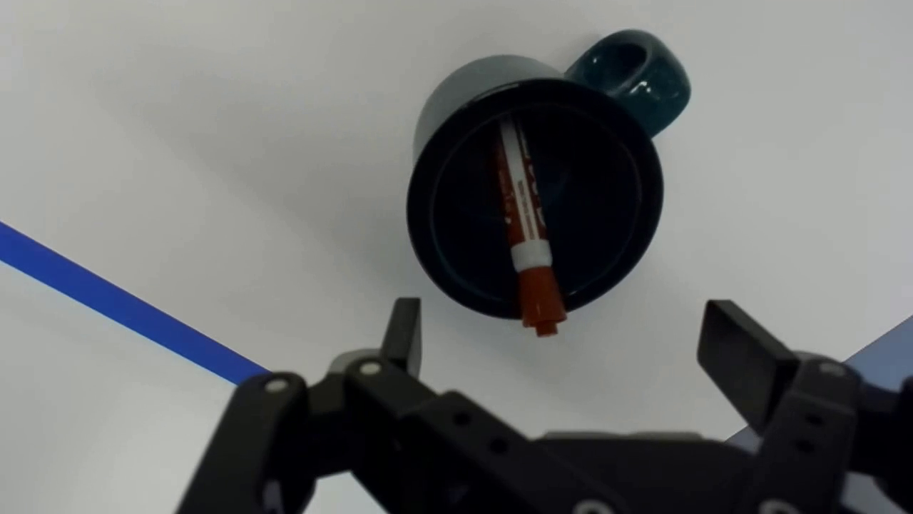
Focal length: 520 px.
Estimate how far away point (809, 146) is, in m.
0.298
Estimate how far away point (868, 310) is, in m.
0.363
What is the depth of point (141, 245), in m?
0.295
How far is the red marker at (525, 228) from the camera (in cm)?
22.5
